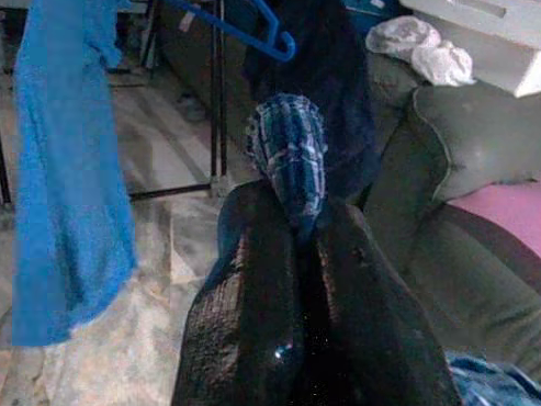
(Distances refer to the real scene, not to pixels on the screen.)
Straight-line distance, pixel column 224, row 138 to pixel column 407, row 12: 561 millimeters.
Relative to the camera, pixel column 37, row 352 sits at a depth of 848 millimeters.
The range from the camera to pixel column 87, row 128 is 582 millimeters.
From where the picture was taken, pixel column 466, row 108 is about 859 millimeters away.
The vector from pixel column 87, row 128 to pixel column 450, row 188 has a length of 653 millimeters.
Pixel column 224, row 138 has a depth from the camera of 1211 millimeters.
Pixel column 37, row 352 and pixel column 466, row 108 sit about 949 millimeters from each other.
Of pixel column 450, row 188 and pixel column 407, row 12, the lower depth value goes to pixel column 450, row 188.
